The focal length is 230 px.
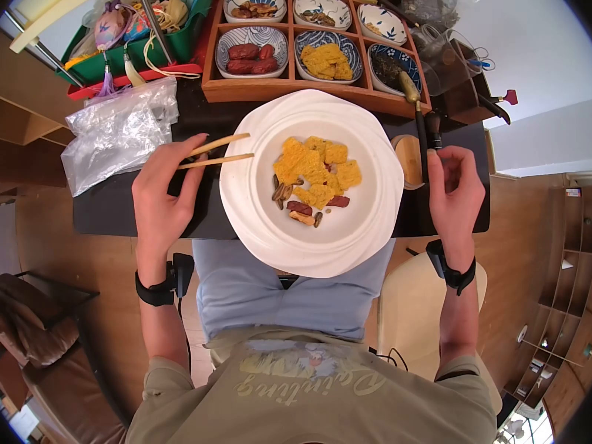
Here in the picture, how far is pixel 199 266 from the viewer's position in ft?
1.617

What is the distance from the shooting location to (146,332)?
10.59 inches

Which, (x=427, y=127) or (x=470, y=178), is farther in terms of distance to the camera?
(x=427, y=127)

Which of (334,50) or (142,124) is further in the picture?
(334,50)

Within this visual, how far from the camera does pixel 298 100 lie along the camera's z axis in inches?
9.54

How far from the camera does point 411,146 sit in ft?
0.978

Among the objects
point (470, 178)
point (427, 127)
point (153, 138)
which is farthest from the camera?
point (427, 127)

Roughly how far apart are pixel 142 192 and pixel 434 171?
0.328 meters

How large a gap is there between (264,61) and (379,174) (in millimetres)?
203

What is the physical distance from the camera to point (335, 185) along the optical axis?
0.281 meters

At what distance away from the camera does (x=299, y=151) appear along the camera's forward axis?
25.9 cm

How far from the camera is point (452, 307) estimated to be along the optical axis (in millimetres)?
305

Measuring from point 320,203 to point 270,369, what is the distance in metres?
0.239

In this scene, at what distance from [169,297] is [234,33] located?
0.368 meters

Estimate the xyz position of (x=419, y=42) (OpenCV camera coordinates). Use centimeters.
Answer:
(24.8, -34.9, 29.2)

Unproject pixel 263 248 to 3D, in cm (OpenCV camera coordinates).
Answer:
(-3.5, 2.8, 24.6)

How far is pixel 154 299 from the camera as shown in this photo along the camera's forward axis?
0.249m

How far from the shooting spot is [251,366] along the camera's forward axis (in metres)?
0.272

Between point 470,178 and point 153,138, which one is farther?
point 153,138

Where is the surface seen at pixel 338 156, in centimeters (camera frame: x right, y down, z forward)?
(5.3, -8.2, 27.4)

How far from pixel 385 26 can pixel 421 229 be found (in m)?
0.393

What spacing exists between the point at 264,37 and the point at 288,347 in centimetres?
46.8

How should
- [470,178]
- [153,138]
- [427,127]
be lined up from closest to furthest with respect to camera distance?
1. [470,178]
2. [153,138]
3. [427,127]
